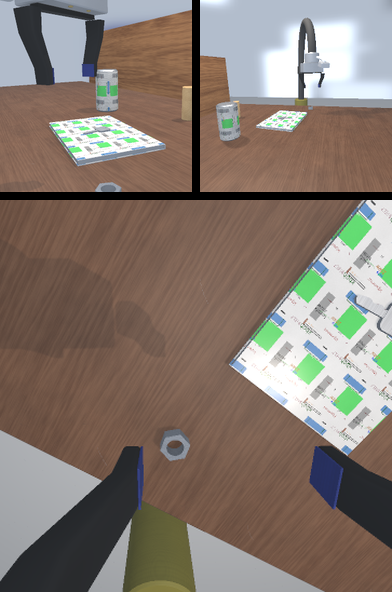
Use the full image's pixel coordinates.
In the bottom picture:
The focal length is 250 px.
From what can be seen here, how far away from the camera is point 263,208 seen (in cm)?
20.2

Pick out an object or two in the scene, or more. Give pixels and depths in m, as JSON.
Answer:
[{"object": "key", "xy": [391, 317], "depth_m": 0.236}, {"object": "book", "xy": [382, 264], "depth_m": 0.224}, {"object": "nut", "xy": [174, 452], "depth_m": 0.253}]

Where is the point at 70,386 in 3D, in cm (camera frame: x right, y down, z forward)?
(-12.1, -1.0, 22.3)

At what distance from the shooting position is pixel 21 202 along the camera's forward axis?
0.559 feet

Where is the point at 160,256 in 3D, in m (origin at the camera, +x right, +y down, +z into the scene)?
(-0.031, -0.120, 0.201)

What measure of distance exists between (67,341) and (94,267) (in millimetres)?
69

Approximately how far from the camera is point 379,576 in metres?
0.355

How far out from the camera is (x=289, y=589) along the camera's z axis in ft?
4.997

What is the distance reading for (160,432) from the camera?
0.826ft

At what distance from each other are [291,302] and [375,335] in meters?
0.085

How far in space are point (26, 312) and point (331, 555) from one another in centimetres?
42.5

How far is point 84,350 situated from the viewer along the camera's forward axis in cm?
21.5

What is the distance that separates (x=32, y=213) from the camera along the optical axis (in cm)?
17.4

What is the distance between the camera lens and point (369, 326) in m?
0.240
